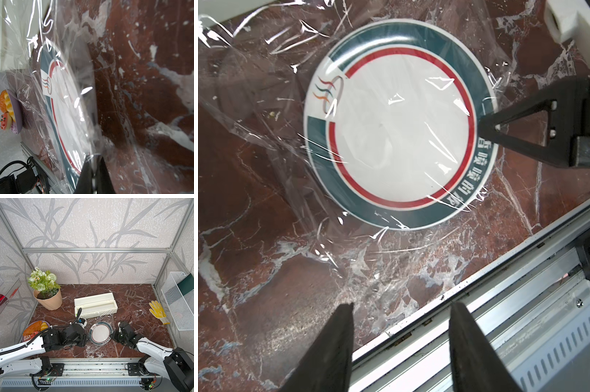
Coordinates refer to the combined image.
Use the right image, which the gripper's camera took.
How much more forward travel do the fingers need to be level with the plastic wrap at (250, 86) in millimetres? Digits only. 161
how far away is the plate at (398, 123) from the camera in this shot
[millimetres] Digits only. 239
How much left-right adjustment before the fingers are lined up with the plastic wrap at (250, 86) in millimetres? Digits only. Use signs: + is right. -130
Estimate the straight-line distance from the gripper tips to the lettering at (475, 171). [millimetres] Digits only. 178
